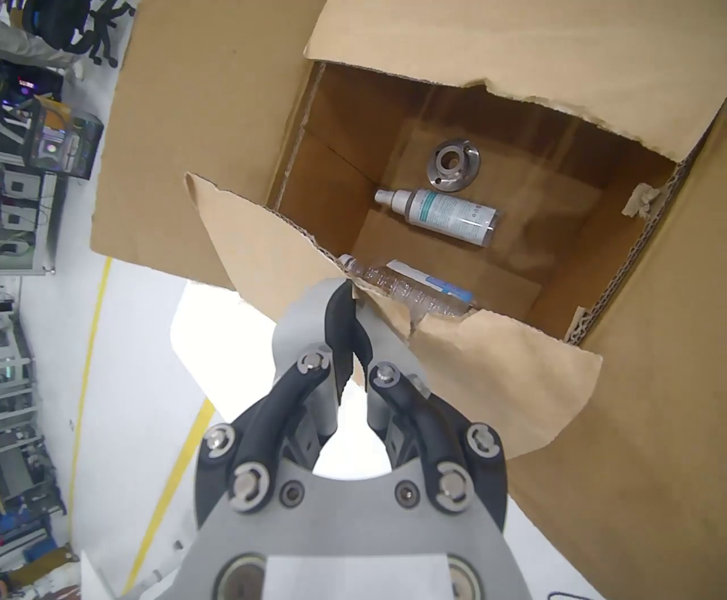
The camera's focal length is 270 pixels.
> Between the white spray bottle located at (440, 211) and the spot at pixel (285, 242), which is at greater depth?
white spray bottle located at (440, 211)
> Which lies at the greater depth: the spot at pixel (63, 183) or the spot at pixel (492, 232)?
spot at pixel (63, 183)
> Would the metal flange located at (453, 163) be more than 42 cm from the camera in this shot? (Y/N)
N
> The white-and-blue tube located at (433, 280) is how far from the camera (cm)? Number only.
27.7
> Which is nearer in depth, the spot at pixel (365, 512) or the spot at pixel (393, 205)?
spot at pixel (365, 512)
> Looking at this photo, what's the depth of the spot at pixel (115, 533) (cm)? Number only.
241.1
> From this vantage point, how far off is the spot at pixel (405, 139) (cm)? Number only.
31.7
